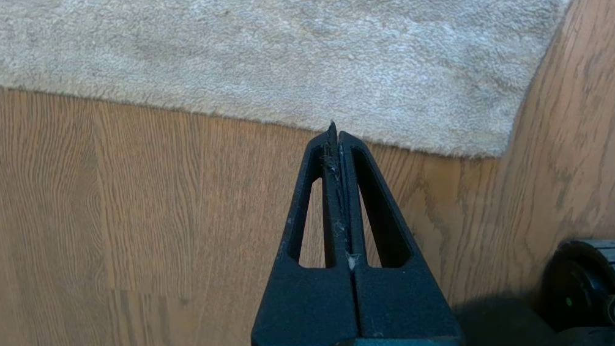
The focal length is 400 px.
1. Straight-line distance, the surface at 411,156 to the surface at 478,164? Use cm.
8.2 cm.
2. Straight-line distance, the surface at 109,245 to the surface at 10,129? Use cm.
19.0 cm.
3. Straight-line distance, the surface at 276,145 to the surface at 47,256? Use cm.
37.3 cm.
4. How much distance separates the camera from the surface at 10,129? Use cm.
47.7 cm.
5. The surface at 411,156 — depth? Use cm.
48.1 cm.
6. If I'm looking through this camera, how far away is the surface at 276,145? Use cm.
47.7 cm.
